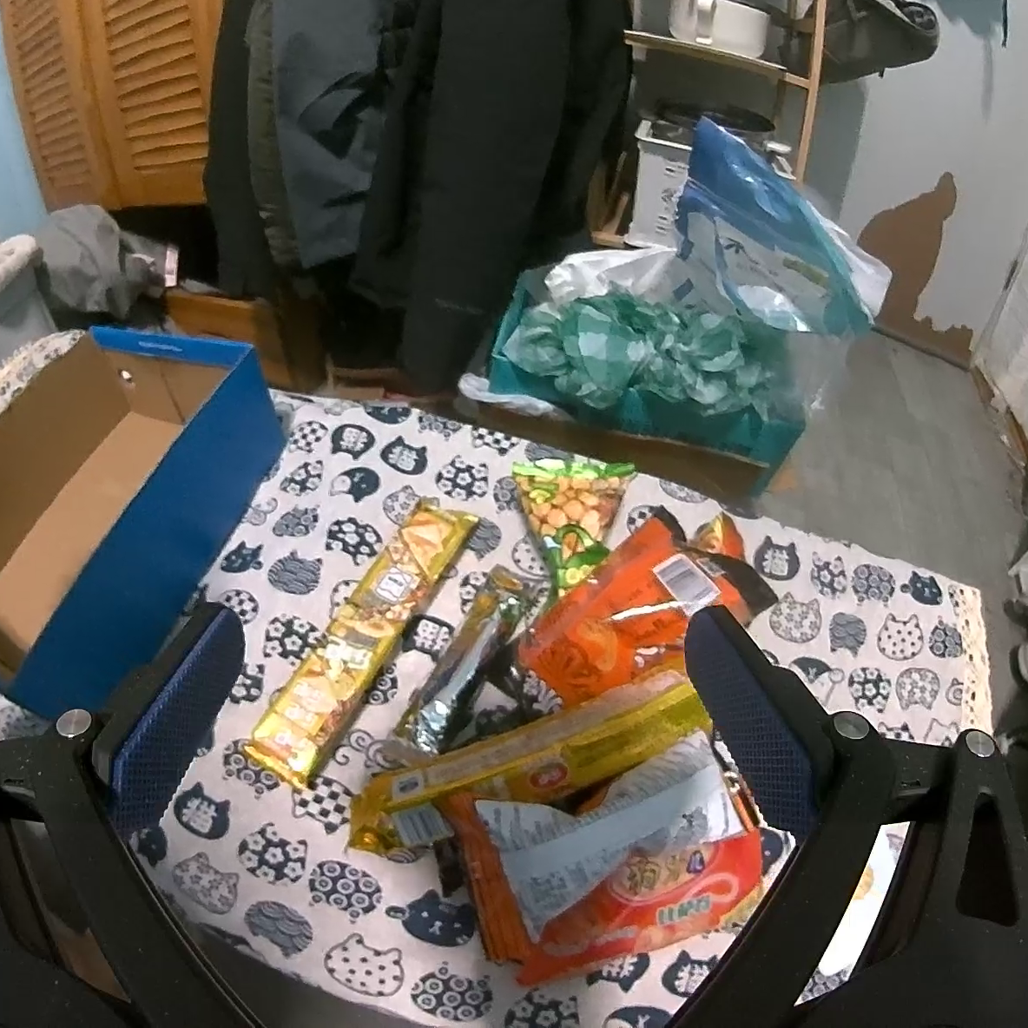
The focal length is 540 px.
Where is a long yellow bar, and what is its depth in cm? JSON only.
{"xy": [367, 638], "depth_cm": 31.1}
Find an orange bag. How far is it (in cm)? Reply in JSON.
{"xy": [625, 878], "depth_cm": 20.3}
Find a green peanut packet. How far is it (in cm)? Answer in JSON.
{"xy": [567, 508], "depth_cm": 33.6}
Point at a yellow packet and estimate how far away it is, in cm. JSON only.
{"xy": [541, 768], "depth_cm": 22.1}
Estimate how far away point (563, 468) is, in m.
0.360
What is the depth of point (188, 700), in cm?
7.9
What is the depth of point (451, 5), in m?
0.376
